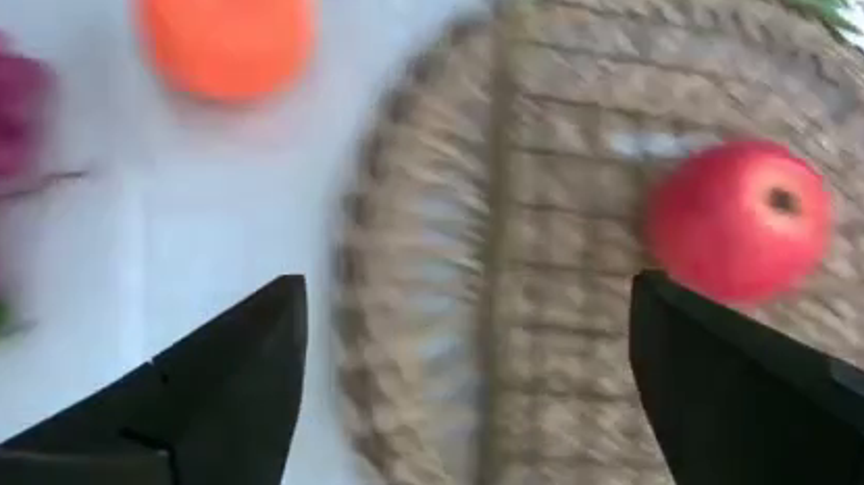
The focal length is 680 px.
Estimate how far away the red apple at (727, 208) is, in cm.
27.2
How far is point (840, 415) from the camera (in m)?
0.06
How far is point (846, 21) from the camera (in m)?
0.40
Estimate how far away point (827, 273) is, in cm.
34.7
